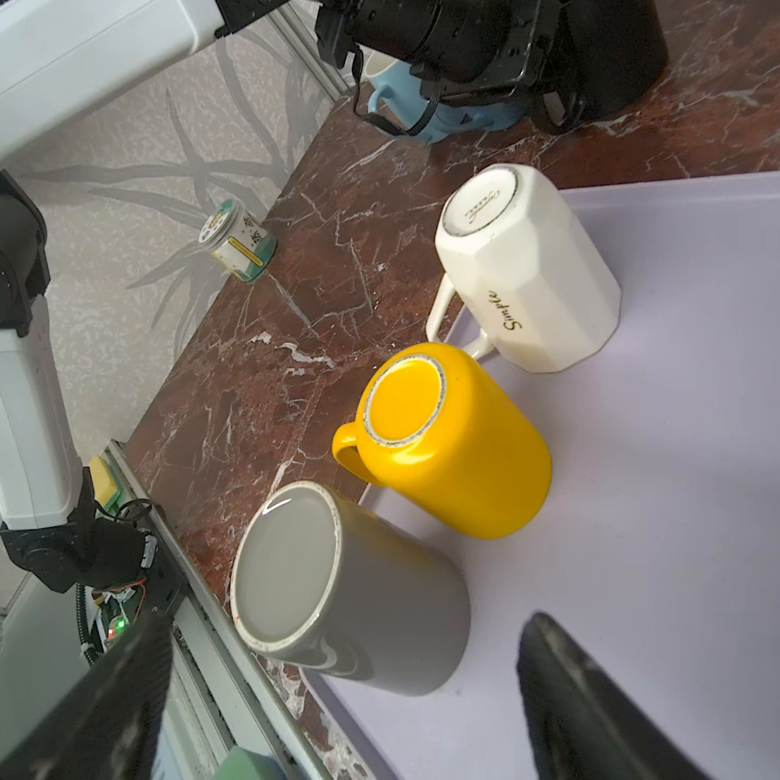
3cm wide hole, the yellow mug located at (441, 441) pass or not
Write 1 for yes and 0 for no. 0
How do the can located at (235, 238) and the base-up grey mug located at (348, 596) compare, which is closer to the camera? the base-up grey mug
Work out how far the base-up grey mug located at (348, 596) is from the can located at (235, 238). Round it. 56cm
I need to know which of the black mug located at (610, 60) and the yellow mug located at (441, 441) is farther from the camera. the black mug
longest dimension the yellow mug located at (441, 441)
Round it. 12cm
